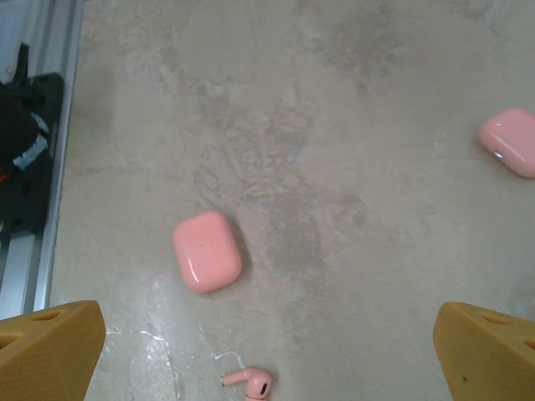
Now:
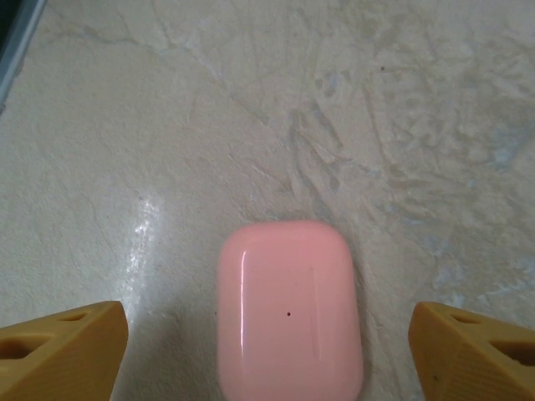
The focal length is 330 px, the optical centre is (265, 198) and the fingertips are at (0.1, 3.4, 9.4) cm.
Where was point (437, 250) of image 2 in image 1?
[270, 207]
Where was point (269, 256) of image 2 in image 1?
[191, 230]
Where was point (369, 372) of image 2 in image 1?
[250, 264]
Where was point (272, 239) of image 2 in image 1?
[190, 223]
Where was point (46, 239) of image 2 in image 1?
[96, 264]
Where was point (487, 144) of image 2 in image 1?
[283, 155]
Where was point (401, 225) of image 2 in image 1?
[252, 202]
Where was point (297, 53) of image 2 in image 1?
[189, 146]
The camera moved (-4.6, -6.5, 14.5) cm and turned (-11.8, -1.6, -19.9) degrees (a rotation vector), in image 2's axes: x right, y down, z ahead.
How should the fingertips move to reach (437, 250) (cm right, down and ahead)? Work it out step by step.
In image 1: (270, 207)
Lens distortion: small
Corrected for the turn = (270, 207) rotated by (11.8, 1.6, 19.9) degrees = (288, 143)
Parallax in x = 288 − 437 = -149 px
Pixels from centre = 288 − 265 = 23 px
Depth = (focal length × move right − pixels from centre × move ahead) / parallax = (330 × (-4.6) − 23 × 14.5) / (-149) = (-1518 − 333.5) / (-149) = -1851.5 / (-149) = 12.4 cm
Right of the camera = (x − centre x) × depth / focal length = (437 − 265) × 12.4 / 330 = 6.5 cm
Down from the camera = (y − centre y) × depth / focal length = (250 − 198) × 12.4 / 330 = 2.0 cm
Offset = (right, down, depth) − fingertips = (6.5, 2.0, 12.4) − (0.1, 3.4, 9.4) = (6.4, -1.4, 3.0) cm
If I closed now, would that point be between the fingertips? no
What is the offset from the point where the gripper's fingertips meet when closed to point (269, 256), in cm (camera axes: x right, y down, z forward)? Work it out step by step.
In image 1: (191, 230)
Lens distortion: small
Corrected for the turn = (191, 230) rotated by (11.8, 1.6, 19.9) degrees = (205, 137)
Parallax in y = 137 − 256 = -119 px
Pixels from centre = 137 − 198 = -61 px
Depth = (focal length × move down − pixels from centre × move ahead) / parallax = (330 × (-6.5) − (-61) × 14.5) / (-119) = (-2145 − (-884.5)) / (-119) = -1260.5 / (-119) = 10.6 cm
Right of the camera = (x − centre x) × depth / focal length = (269 − 265) × 10.6 / 330 = 0.1 cm
Down from the camera = (y − centre y) × depth / focal length = (256 − 198) × 10.6 / 330 = 1.9 cm
Offset = (right, down, depth) − fingertips = (0.1, 1.9, 10.6) − (0.1, 3.4, 9.4) = (0.0, -1.5, 1.2) cm
If I closed now, would that point be between the fingertips? no
